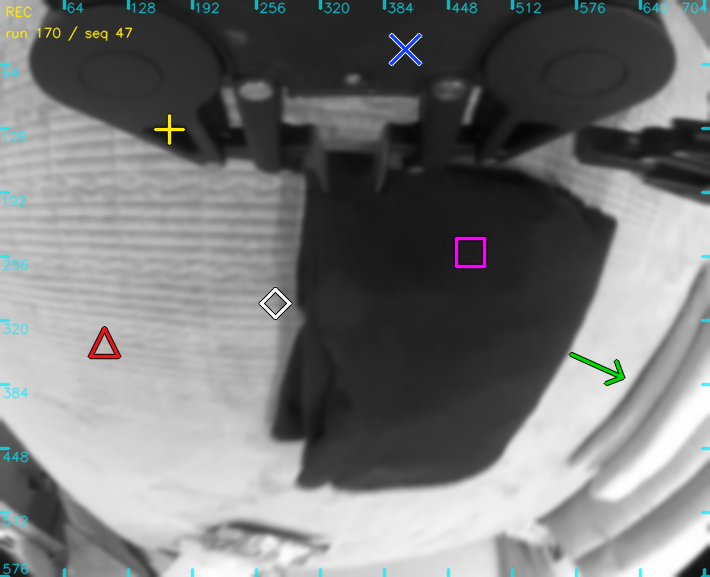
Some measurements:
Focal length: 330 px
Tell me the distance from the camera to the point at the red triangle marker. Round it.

~25 centimetres.

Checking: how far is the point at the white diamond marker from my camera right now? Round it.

~25 centimetres.

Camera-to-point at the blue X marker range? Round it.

~5 centimetres.

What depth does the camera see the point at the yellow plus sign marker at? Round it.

~7 centimetres.

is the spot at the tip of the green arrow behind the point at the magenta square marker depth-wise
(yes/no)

Yes.

